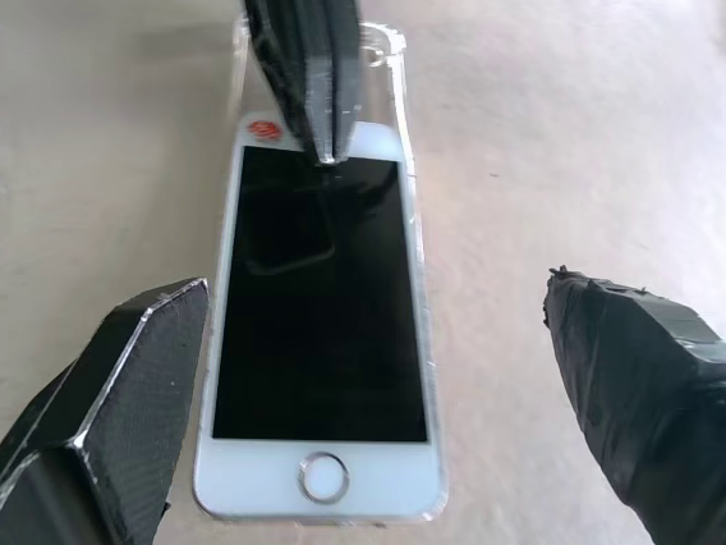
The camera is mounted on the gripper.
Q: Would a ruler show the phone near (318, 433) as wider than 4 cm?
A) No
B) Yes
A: B) Yes
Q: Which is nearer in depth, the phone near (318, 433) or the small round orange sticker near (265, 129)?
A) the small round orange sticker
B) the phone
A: B) the phone
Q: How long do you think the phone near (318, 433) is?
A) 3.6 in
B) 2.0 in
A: A) 3.6 in
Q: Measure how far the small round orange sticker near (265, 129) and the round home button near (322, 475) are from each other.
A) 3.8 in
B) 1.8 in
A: A) 3.8 in
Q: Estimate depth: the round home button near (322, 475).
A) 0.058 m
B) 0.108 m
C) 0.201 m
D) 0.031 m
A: B) 0.108 m
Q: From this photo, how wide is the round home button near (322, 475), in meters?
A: 0.010 m
